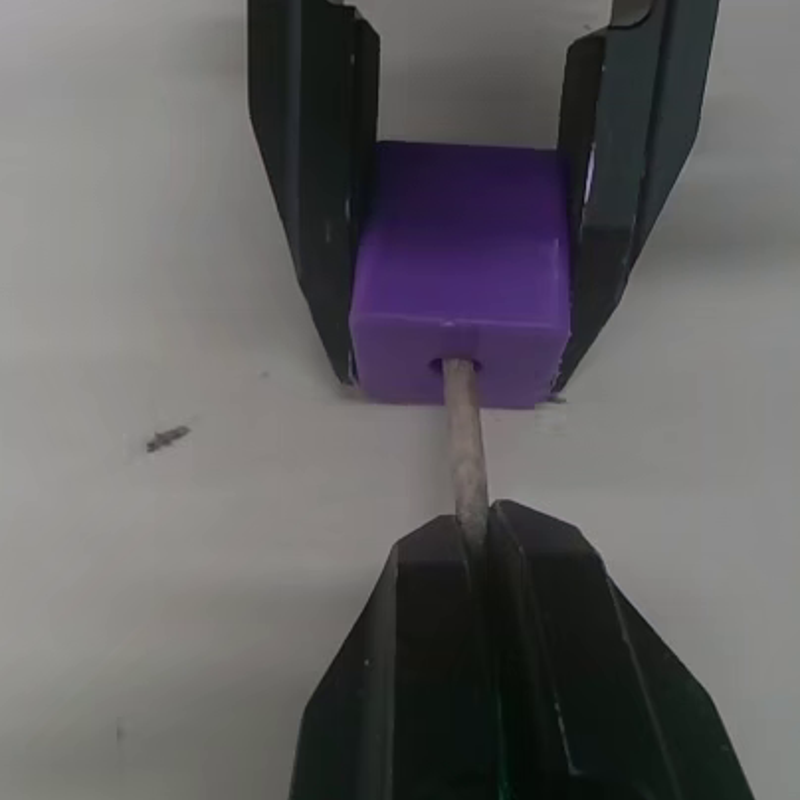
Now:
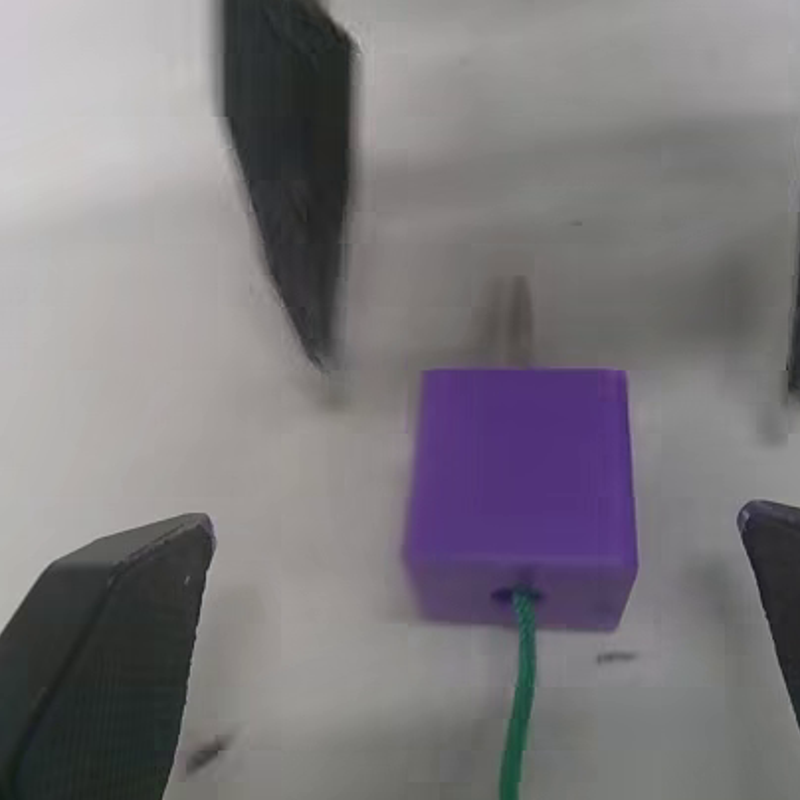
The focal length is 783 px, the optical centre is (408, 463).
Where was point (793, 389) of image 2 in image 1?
moved
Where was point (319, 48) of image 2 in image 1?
out of view
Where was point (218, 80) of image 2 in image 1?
out of view
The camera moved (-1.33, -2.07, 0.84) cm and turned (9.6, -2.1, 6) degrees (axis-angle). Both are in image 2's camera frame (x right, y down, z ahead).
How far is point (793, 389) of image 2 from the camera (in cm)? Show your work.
Same point in image 1: it moved, so can't triangulate
Depth ≈ 11.3 cm
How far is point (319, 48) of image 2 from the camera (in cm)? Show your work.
Same point in image 1: out of view, so can't triangulate
Depth ≈ 10.7 cm
